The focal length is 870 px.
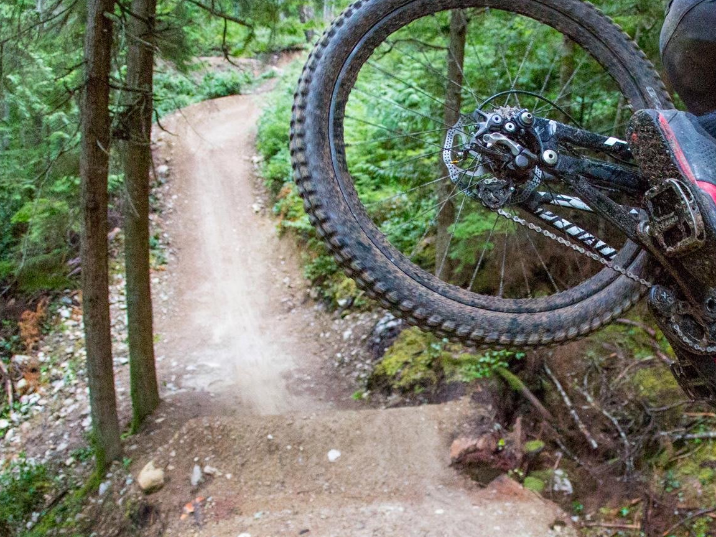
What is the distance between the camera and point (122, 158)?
10.9 m

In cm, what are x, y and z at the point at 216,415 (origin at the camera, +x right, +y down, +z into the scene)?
(-158, 170, 1034)

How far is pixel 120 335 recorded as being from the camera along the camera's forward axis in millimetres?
14272

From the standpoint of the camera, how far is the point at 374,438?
8563mm

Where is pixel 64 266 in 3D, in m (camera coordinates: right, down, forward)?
(-4.72, 0.03, 15.55)

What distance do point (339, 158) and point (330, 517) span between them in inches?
197

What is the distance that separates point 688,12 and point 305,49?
95.6 ft

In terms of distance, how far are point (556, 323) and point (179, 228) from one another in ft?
47.9

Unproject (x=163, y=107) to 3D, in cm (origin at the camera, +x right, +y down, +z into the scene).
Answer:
(-434, -362, 2185)

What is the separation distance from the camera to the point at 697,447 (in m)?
7.54

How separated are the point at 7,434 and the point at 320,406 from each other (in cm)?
462

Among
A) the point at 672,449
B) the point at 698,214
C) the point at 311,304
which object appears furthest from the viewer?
the point at 311,304

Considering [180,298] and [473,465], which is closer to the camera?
[473,465]

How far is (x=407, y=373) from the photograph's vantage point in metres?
10.4

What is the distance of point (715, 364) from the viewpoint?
3.01 metres

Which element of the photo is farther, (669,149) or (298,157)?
(298,157)

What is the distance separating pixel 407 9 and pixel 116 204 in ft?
46.3

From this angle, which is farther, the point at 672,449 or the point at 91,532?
the point at 91,532

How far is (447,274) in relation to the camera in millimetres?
8876

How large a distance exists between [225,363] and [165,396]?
1.23 meters

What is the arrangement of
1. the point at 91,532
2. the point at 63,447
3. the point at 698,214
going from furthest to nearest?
the point at 63,447, the point at 91,532, the point at 698,214

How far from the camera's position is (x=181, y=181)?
63.9ft

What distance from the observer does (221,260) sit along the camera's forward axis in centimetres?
1594
